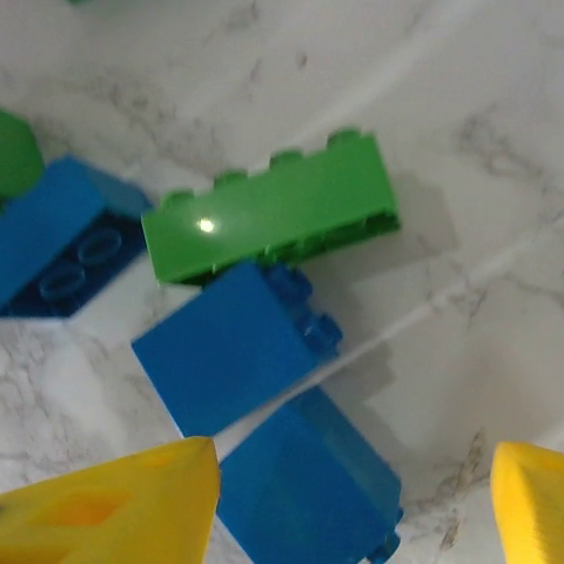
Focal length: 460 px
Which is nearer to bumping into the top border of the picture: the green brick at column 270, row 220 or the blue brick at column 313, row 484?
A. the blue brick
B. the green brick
B.
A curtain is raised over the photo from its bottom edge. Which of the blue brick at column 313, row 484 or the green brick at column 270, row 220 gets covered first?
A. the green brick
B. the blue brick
B.
